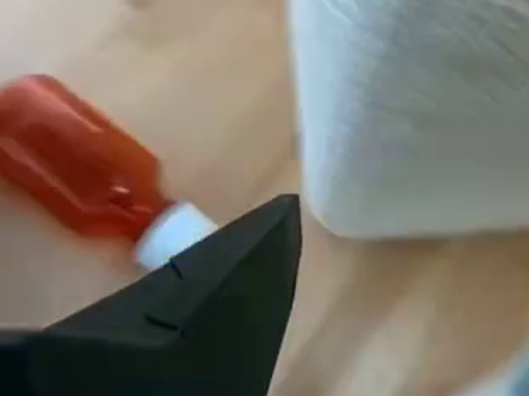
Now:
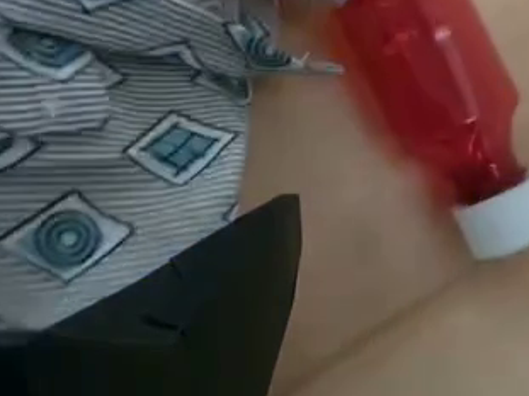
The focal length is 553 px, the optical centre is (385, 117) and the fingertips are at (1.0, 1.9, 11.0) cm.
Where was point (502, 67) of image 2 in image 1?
[136, 145]
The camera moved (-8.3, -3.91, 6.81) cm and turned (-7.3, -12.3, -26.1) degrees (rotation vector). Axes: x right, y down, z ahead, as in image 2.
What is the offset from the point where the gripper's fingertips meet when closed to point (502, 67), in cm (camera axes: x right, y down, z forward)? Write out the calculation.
Match in image 1: (136, 145)
Lens distortion: small
Without the rotation = (136, 145) rotated by (7.3, 12.3, 26.1) degrees = (290, -4)
Shift in x = 290 - 502 = -212 px
Pixels from centre = 290 - 385 = -95 px
Depth = (focal length * move right - pixels from centre * move ahead) / shift = (553 * (-8.3) - (-95) * 6.81) / (-212) = (-4589.9 - (-646.95)) / (-212) = -3942.95 / (-212) = 18.6 cm
Right of the camera = (x - centre x) * depth / focal length = (502 - 385) * 18.6 / 553 = 3.9 cm
Down from the camera = (y - centre y) * depth / focal length = (67 - 117) * 18.6 / 553 = -1.7 cm
From the fingertips = (right, down, depth) - fingertips = (3.9, -1.7, 18.6) - (1.0, 1.9, 11.0) = (2.9, -3.6, 7.6) cm
Between the fingers? no
